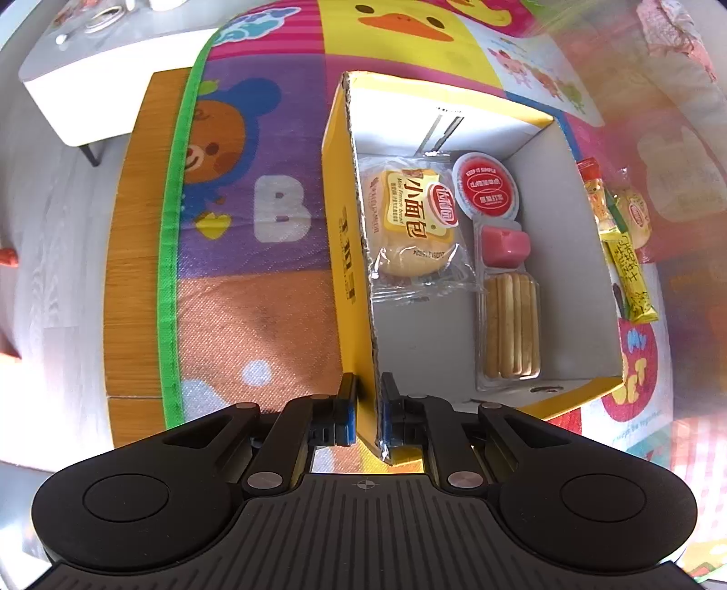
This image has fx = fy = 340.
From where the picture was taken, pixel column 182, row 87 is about 0.206 m away.
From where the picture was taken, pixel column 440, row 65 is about 0.270 m away.
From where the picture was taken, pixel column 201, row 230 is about 0.190 m away.
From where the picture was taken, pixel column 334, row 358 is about 0.195 m away.
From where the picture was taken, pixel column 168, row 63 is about 0.396 m away.
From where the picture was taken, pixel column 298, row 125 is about 0.219 m away.
